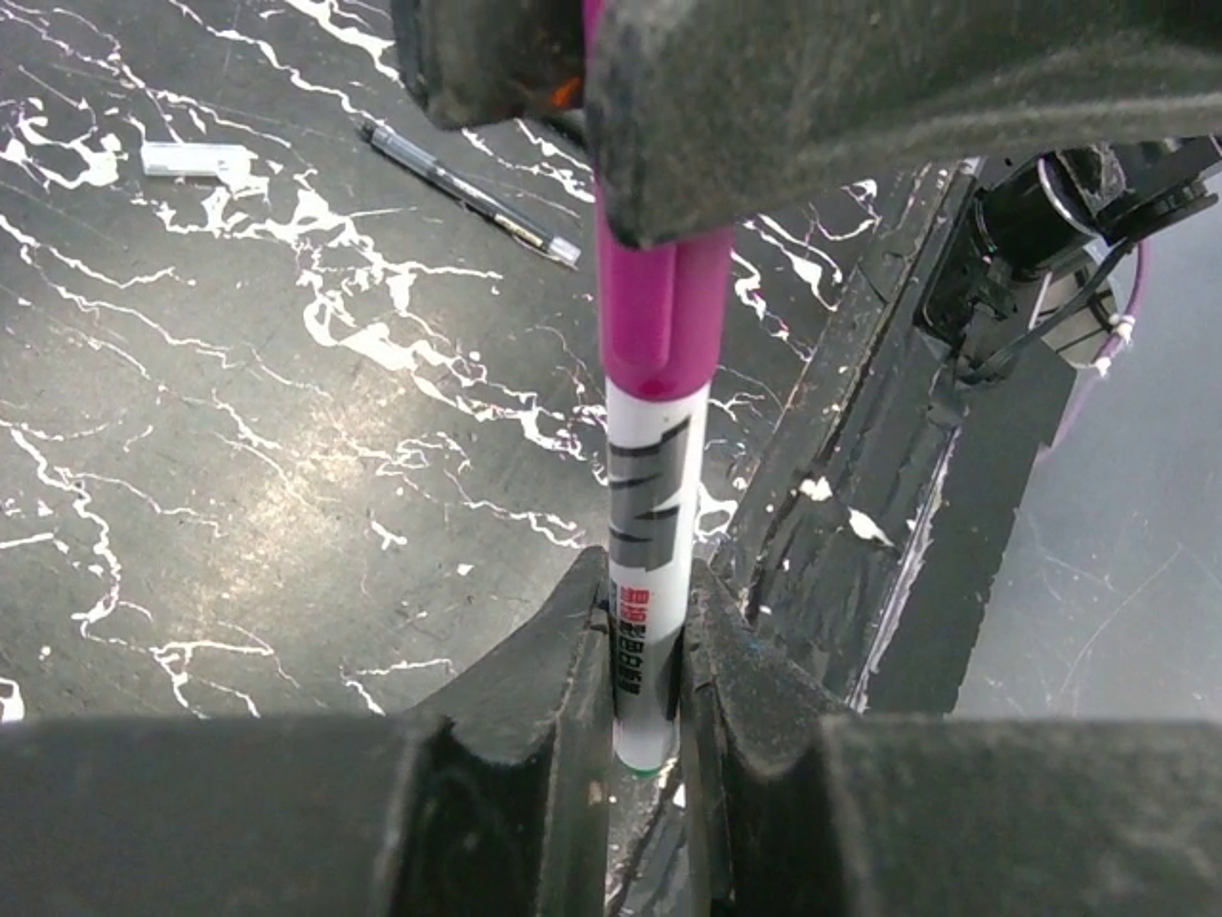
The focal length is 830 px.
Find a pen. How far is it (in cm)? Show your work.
Location: (396, 148)
Opposite edges: (361, 126), (575, 261)
Size in pixels = √((575 - 361)² + (261 - 126)²) = 253 px
Real size ≈ 11.7 cm
Depth = focal length × real size / size in pixels = 830 × 11.7 / 253 = 38.4 cm
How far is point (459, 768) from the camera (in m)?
0.04
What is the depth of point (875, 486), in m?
0.45
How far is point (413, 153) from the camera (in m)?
0.39
